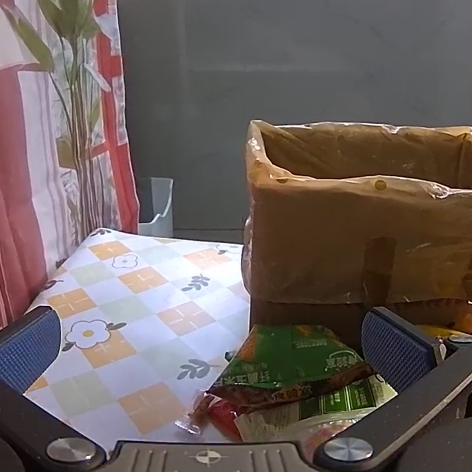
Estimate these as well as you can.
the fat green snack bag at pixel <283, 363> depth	36.6cm
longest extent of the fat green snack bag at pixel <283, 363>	11.0cm
